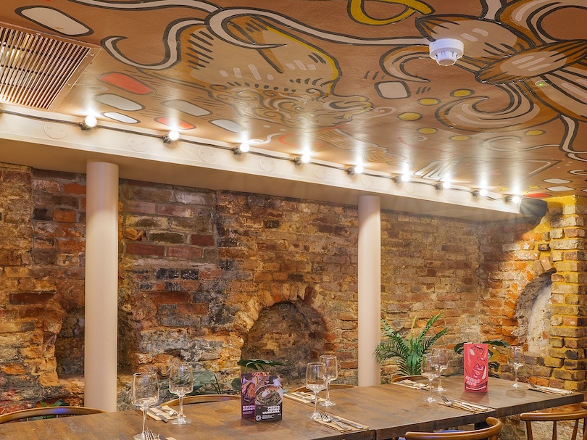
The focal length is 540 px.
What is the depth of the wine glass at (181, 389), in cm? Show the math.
Endpoints: (181, 361), (181, 425)
Real size ≈ 22.3 cm
Size in pixels = 425 − 361 = 64 px
Depth = focal length × real size / size in pixels = 540 × 22.3 / 64 = 188.2 cm
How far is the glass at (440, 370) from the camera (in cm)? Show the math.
Endpoints: (439, 347), (439, 400)
Real size ≈ 24.9 cm
Size in pixels = 400 − 347 = 53 px
Depth = focal length × real size / size in pixels = 540 × 24.9 / 53 = 253.7 cm
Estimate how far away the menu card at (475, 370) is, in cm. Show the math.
Endpoints: (475, 342), (475, 392)
Real size ≈ 23.3 cm
Size in pixels = 392 − 342 = 50 px
Depth = focal length × real size / size in pixels = 540 × 23.3 / 50 = 251.6 cm
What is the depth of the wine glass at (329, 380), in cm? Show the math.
Endpoints: (329, 354), (329, 407)
Real size ≈ 21.5 cm
Size in pixels = 407 − 354 = 53 px
Depth = focal length × real size / size in pixels = 540 × 21.5 / 53 = 219.1 cm
